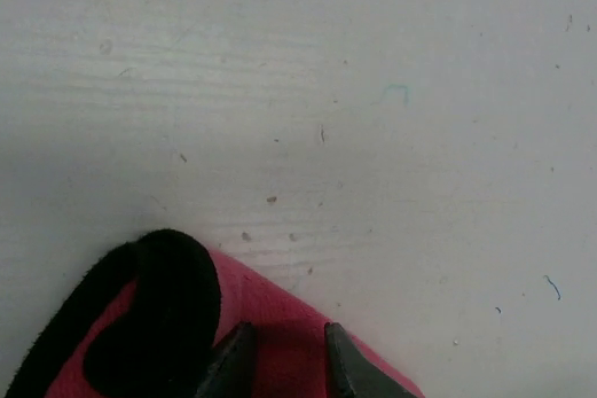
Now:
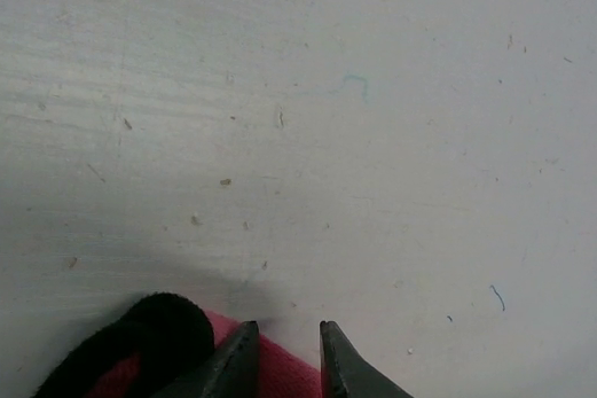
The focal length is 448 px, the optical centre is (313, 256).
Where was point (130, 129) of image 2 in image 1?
[186, 161]
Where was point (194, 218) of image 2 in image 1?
[245, 234]
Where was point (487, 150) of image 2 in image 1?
[541, 140]
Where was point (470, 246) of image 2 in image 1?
[521, 238]
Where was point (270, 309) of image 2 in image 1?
[317, 309]
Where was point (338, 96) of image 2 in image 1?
[379, 107]
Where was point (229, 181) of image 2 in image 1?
[276, 198]
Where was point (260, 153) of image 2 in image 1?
[304, 169]
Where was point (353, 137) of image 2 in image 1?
[395, 144]
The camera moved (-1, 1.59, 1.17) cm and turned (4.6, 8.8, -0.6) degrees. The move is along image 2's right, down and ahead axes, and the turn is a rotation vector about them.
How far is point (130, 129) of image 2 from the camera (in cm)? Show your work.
Match in image 1: (186, 161)
Lens distortion: small
Without the rotation = (186, 161) rotated by (-4.6, -8.8, 0.6) degrees = (111, 192)
Shift in y = 192 - 129 = 63 px
Pixels from centre = 192 - 256 = -64 px
Depth = (focal length * move down - pixels from centre * move ahead) / shift = (448 * 1.59 - (-64) * 1.17) / 63 = (712.32 - (-74.88)) / 63 = 787.2 / 63 = 12.5 cm
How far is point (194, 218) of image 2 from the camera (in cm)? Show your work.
Match in image 1: (245, 234)
Lens distortion: small
Without the rotation = (245, 234) rotated by (-4.6, -8.8, 0.6) degrees = (172, 269)
Shift in y = 269 - 218 = 51 px
Pixels from centre = 269 - 256 = 13 px
Depth = (focal length * move down - pixels from centre * move ahead) / shift = (448 * 1.59 - 13 * 1.17) / 51 = (712.32 - 15.21) / 51 = 697.11 / 51 = 13.7 cm
